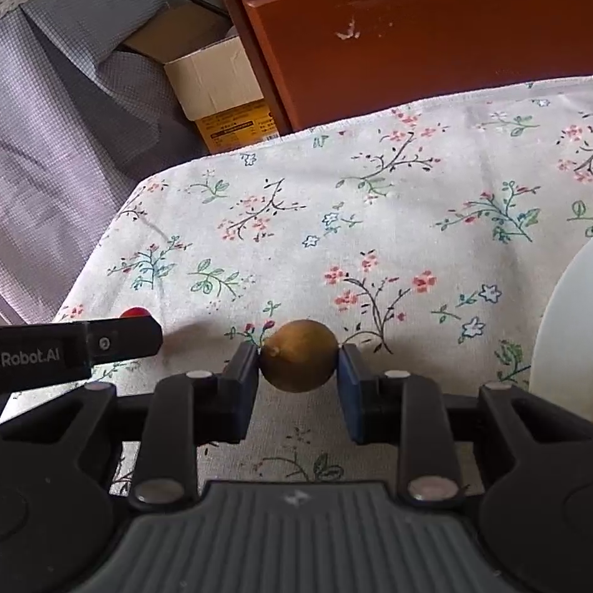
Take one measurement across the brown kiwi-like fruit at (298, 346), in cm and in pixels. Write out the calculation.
True size ~ 2.3 cm
Edge pixels: (298, 319), (298, 392)
Size in the image = 392 - 319 = 73 px
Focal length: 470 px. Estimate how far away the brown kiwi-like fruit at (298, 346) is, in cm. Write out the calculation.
Depth = focal length * true size / size in the image = 470 * 2.3 / 73 = 14.8 cm
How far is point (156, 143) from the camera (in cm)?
49.5
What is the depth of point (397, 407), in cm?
9.5
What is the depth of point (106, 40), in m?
0.423
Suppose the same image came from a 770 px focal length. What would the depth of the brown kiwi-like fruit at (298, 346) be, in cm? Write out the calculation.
Depth = focal length * true size / size in the image = 770 * 2.3 / 73 = 24.3 cm
